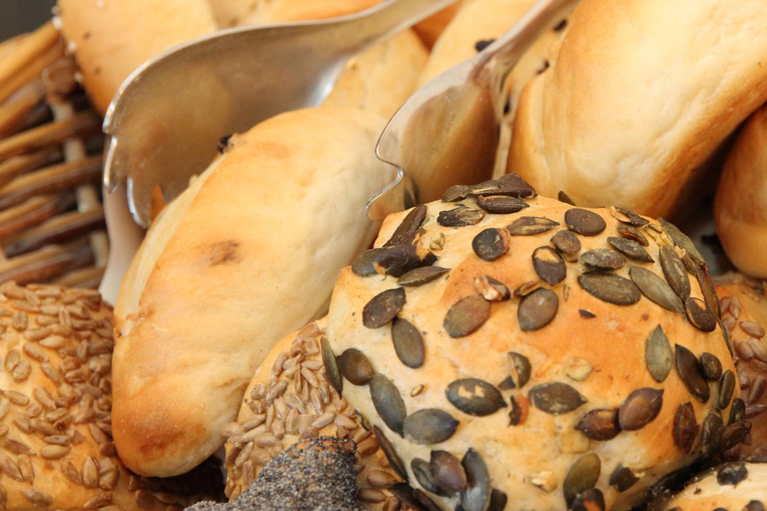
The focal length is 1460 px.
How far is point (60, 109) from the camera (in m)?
0.48
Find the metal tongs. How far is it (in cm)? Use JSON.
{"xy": [316, 52], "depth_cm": 45.5}
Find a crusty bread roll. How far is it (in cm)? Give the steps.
Position in the image: (236, 276)
Endpoints: (120, 454), (343, 111)
Span in the image = sqrt((343 - 120)^2 + (454 - 111)^2) = 409 px
Real span: about 10.4 cm
Distance from the camera = focal length * real span / span in the image = 1460 * 10.4 / 409 = 37.1 cm
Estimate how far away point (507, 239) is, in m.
0.32
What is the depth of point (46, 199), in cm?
46.5
